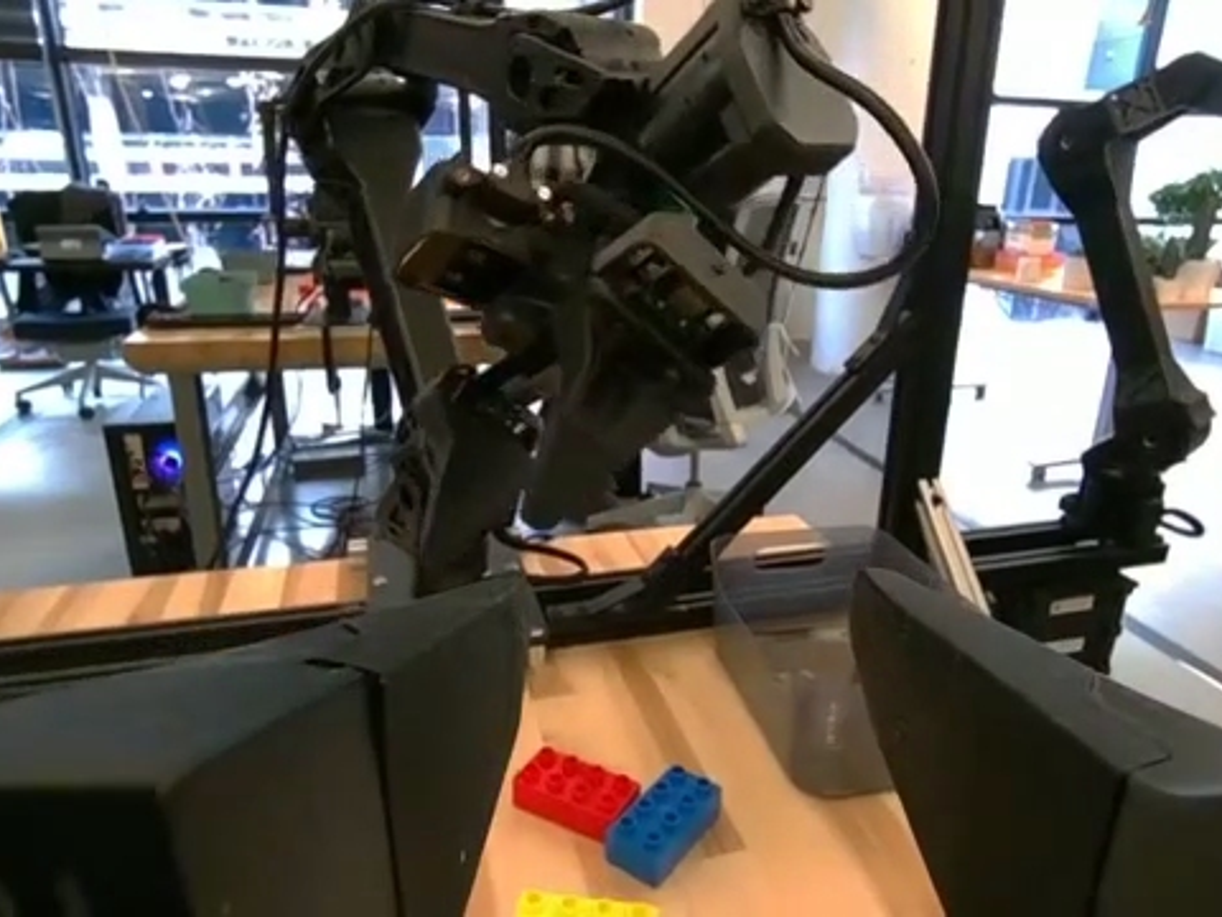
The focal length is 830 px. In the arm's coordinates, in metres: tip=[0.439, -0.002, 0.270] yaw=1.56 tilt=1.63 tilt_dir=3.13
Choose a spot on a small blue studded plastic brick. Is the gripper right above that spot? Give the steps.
Small blue studded plastic brick: at (668, 818)
Where the gripper would land: below the picture
Offset right in the picture ≈ 0.017 m
Offset up in the picture ≈ 0.256 m
Picture right, in the arm's axes = (cos(yaw), sin(yaw)) = (cos(1.56), sin(1.56)) = (0.011, 1.000)
Picture up, in the arm's axes = (-sin(yaw), cos(yaw)) = (-1.000, 0.011)
Move = offset right · picture right + offset up · picture up = 0.017 · (0.011, 1.000) + 0.256 · (-1.000, 0.011) = (-0.256, 0.020) m
New position = tip + move = (0.439, -0.002) + (-0.256, 0.020) = (0.183, 0.018) m
Distance to move = √((-0.256)² + 0.020²) = 0.257 m
Lined up (within 0.02 m)? 0.257 ≥ 0.02, so no
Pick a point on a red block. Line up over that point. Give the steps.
Red block: at (571, 790)
Where the gripper would land: below the picture
Offset right in the picture ≈ -0.034 m
Offset up in the picture ≈ 0.276 m
Picture right, in the arm's axes = (cos(yaw), sin(yaw)) = (cos(1.56), sin(1.56)) = (0.011, 1.000)
Picture up, in the arm's axes = (-sin(yaw), cos(yaw)) = (-1.000, 0.011)
Move = offset right · picture right + offset up · picture up = -0.034 · (0.011, 1.000) + 0.276 · (-1.000, 0.011) = (-0.276, -0.031) m
New position = tip + move = (0.439, -0.002) + (-0.276, -0.031) = (0.163, -0.033) m
Distance to move = √((-0.276)² + (-0.031)²) = 0.278 m
Already lined up (within 0.02 m)? 0.278 ≥ 0.02, so no
